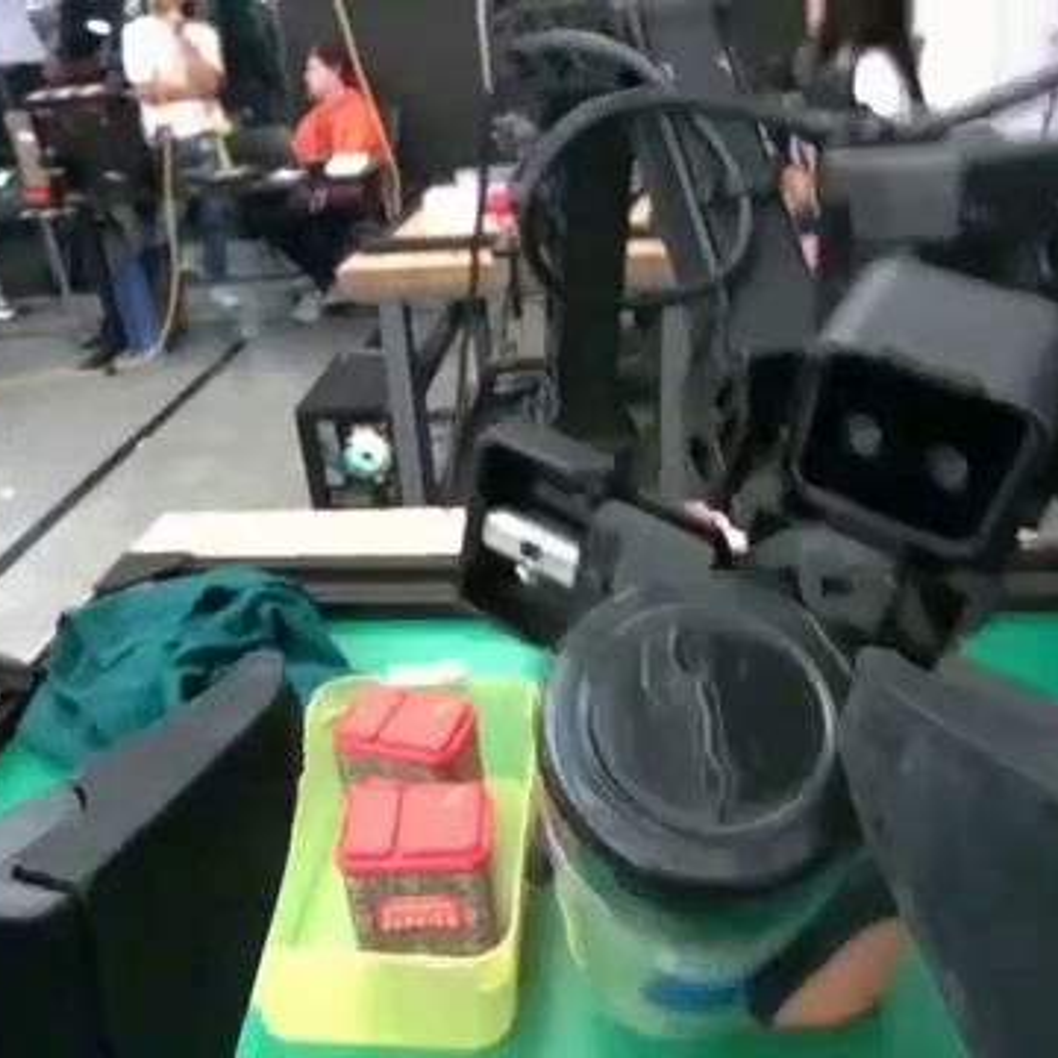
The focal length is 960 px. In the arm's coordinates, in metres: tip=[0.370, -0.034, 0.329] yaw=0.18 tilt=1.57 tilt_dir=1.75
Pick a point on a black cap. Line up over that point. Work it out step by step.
Black cap: at (686, 739)
Spot straight below the gripper: (576, 854)
Offset right in the picture: about 0.015 m
Offset up in the picture: about 0.010 m
Picture right, in the arm's axes = (cos(yaw), sin(yaw)) = (cos(0.18), sin(0.18)) = (0.984, 0.179)
Picture up, in the arm's axes = (-sin(yaw), cos(yaw)) = (-0.179, 0.984)
Move = offset right * picture right + offset up * picture up = 0.015 * (0.984, 0.179) + 0.010 * (-0.179, 0.984) = (0.013, 0.013) m
Goal = tip + move = (0.370, -0.034) + (0.013, 0.013) = (0.383, -0.021) m
Length of the move = sqrt(0.013^2 + 0.013^2) = 0.018 m
Lined up before the move (within 0.02 m)? 0.018 < 0.02, so yes
